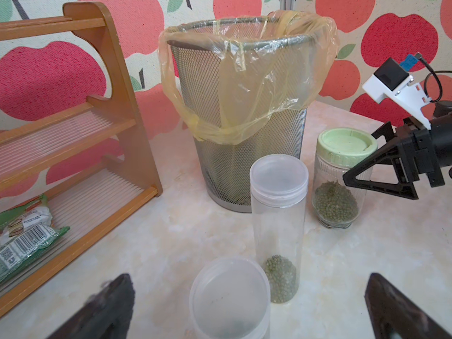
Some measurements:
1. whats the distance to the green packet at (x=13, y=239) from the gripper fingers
The green packet at (x=13, y=239) is 421 millimeters away.
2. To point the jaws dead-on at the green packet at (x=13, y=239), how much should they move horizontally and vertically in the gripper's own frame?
You'd move 337 millimeters to the left and 170 millimeters down.
